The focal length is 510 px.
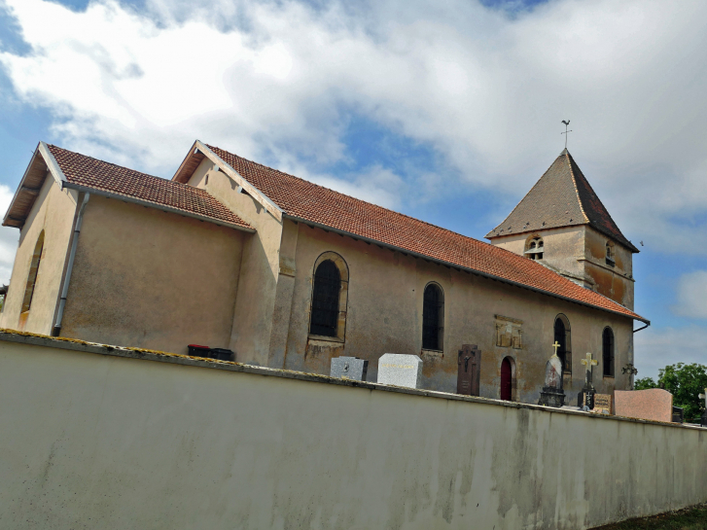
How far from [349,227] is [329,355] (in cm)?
328

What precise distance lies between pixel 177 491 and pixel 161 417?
596 millimetres

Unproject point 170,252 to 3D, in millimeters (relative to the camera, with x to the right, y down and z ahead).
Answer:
(-4202, -290, 11809)

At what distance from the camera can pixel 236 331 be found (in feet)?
41.2

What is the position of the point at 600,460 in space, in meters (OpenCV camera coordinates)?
(4.02, 3.18, 8.36)

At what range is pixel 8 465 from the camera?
342 cm

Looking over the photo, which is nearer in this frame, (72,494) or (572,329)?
(72,494)

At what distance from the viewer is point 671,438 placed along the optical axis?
10345mm

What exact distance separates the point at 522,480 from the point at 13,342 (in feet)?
20.4

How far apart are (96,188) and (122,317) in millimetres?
2754

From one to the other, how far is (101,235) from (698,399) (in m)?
38.1

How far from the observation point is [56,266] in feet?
36.6

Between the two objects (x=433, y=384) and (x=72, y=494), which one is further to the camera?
(x=433, y=384)

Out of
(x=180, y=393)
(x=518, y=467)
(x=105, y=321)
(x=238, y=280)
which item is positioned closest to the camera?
(x=180, y=393)

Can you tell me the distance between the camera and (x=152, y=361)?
4080mm

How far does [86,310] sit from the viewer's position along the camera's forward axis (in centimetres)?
1053

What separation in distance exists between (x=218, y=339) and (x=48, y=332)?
3.58 meters

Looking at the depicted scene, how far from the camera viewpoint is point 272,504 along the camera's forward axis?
15.0ft

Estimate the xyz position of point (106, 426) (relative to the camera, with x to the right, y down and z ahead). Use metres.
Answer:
(-1.84, 1.20, 3.83)

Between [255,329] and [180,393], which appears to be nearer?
[180,393]

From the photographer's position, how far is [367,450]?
5.32 m

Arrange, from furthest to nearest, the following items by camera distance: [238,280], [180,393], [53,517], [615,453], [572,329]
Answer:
[572,329] > [238,280] > [615,453] > [180,393] > [53,517]

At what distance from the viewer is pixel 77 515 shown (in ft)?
11.9
